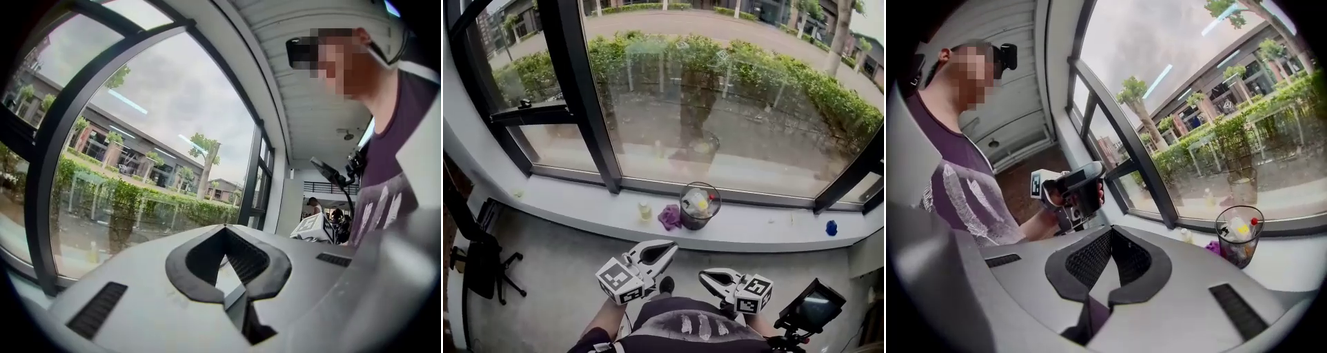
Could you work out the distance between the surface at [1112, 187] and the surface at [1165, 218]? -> 0.90 metres.
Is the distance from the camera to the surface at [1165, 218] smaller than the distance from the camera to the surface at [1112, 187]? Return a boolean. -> True
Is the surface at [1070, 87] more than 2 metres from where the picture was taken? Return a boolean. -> False
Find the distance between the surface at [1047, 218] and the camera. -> 0.22 metres.
